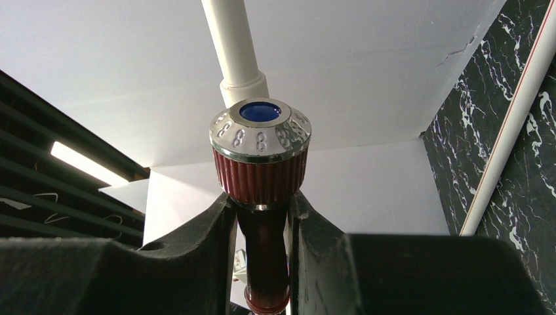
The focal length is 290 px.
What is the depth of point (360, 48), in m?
0.57
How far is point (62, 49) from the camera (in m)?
0.54
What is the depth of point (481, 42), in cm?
52.7
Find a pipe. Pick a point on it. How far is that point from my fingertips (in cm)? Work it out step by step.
Where the fingertips would meet: pixel (263, 194), depth ≈ 14.9 cm
Pipe: pixel (244, 82), depth ≈ 18.1 cm
Ahead = object depth − fingertip depth = 18.1 − 14.9 = 3.2 cm
Right of the fingertips ≈ -1.4 cm
Down from the fingertips ≈ -6.7 cm
Distance = √(ahead² + right² + down²) = √(3.2² + (-1.4)² + (-6.7)²) = 7.6 cm
